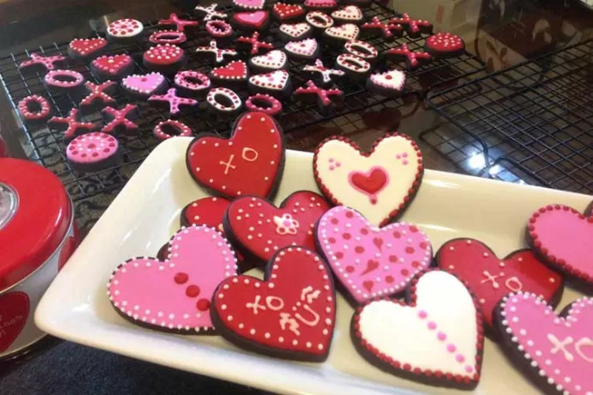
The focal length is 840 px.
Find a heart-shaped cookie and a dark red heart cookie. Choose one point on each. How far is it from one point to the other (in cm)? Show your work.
Heart-shaped cookie: pixel (424, 332), depth ~ 47.2 cm
Dark red heart cookie: pixel (498, 273), depth ~ 51.2 cm
Gap across the image ~ 6.0 cm
Depth gap = 51.2 - 47.2 = 4.0 cm
Distance = sqrt(gap across the image**2 + depth gap**2) = sqrt(6.0**2 + 4.0**2) = 7.2 cm
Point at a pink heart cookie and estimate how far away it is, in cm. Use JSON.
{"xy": [174, 282], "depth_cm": 49.5}
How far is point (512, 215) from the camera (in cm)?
54.3
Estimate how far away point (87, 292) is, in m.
0.483
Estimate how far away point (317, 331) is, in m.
0.474
